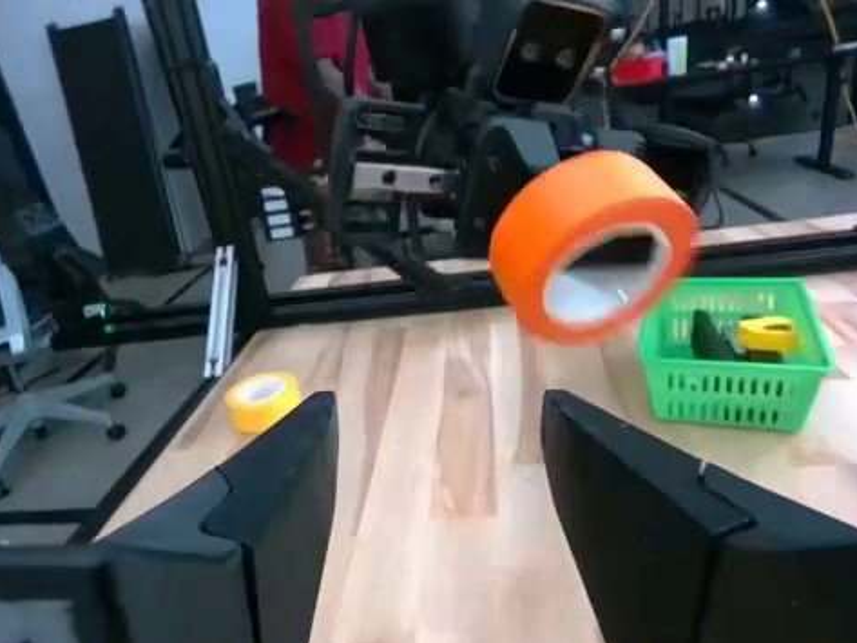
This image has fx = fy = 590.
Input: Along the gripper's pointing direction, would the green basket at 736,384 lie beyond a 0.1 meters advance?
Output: Yes.
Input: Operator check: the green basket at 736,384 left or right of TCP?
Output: right
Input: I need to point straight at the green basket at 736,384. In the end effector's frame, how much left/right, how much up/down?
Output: 0.210 meters right; 0.117 meters down.
